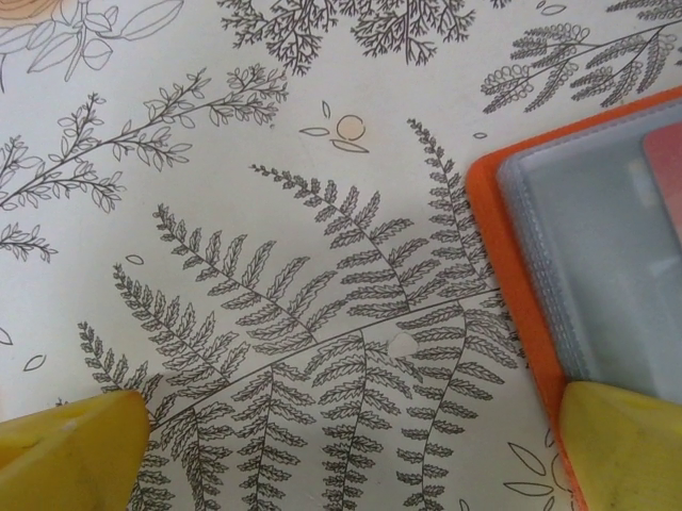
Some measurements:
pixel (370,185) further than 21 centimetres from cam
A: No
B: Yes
A
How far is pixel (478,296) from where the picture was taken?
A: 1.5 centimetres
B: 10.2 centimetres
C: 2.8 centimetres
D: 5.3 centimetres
B
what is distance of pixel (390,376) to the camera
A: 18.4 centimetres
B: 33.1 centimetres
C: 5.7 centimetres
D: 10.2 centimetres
D
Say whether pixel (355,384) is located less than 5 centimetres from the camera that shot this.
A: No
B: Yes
A
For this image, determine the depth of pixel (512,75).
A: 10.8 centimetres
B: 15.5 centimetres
A
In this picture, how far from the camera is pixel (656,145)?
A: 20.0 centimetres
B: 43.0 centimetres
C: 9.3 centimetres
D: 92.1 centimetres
C
